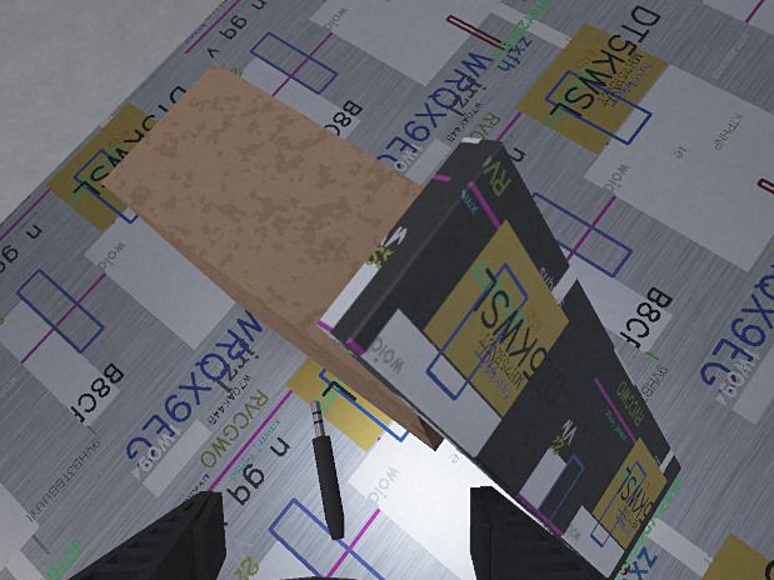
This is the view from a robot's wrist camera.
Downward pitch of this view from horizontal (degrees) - 69 deg
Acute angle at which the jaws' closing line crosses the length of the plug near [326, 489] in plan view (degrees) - 79 deg
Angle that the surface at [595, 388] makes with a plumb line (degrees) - 33 deg
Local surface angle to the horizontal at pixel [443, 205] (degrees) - 32 deg
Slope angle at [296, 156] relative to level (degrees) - 0 deg
